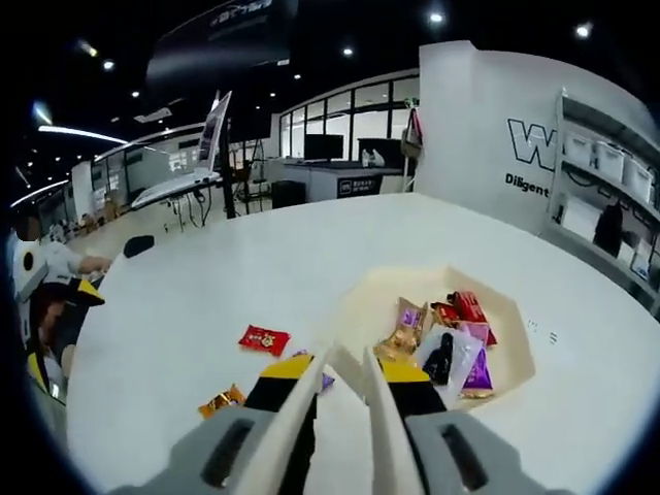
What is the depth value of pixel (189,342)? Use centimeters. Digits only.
17.7

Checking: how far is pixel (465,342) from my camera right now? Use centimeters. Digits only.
15.8

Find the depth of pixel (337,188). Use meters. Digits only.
1.974

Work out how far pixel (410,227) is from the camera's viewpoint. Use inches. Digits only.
20.1

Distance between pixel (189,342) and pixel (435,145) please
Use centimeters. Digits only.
252.6

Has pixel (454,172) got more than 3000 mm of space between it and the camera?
no

